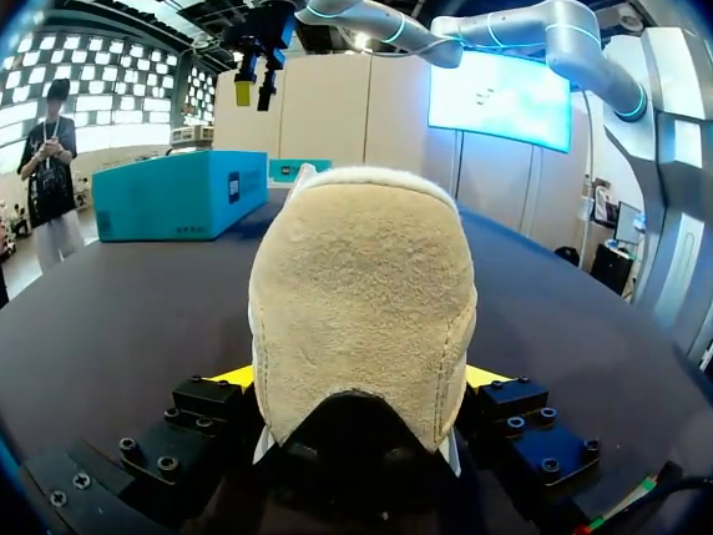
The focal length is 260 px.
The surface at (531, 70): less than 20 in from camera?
no

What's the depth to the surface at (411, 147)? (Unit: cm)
approx. 201.3 cm

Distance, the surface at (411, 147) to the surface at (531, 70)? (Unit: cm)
approx. 121.2 cm

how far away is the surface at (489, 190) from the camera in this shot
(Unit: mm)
approx. 2078 mm

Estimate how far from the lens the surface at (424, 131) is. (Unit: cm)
approx. 193.3 cm

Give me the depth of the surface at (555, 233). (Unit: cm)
approx. 219.9 cm

